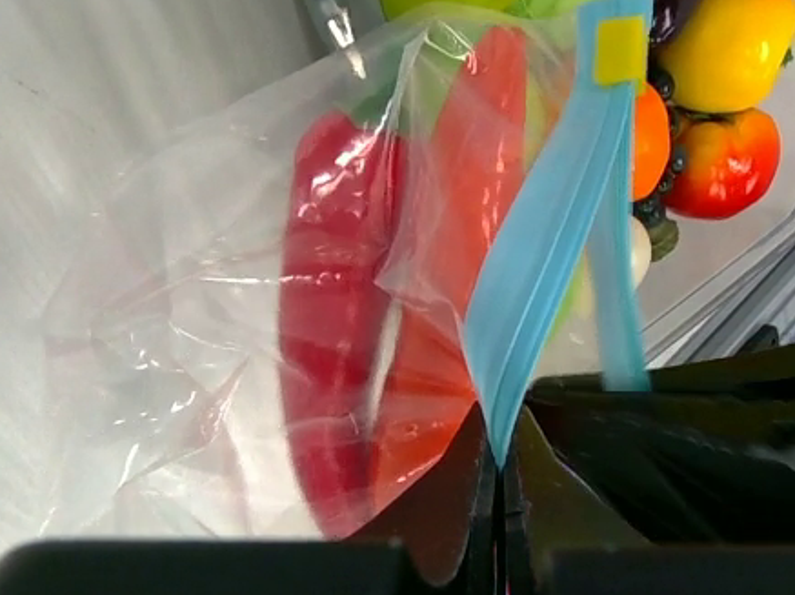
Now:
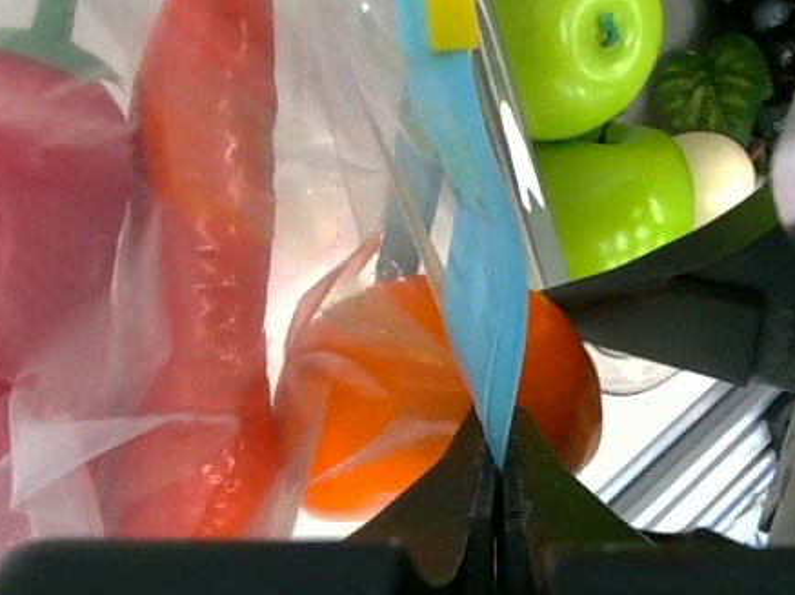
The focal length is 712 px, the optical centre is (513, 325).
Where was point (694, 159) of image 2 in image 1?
hidden
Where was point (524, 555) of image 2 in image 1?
on the gripper
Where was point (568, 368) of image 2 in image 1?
moved
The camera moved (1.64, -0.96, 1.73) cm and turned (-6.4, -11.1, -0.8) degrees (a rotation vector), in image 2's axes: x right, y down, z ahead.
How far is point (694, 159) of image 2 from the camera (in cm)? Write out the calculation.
Match in image 1: hidden, so can't triangulate
Depth by eye ≈ 31.3 cm
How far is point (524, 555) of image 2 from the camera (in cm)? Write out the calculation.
Match in image 1: it moves with the camera, so can't triangulate
Depth by eye ≈ 7.4 cm
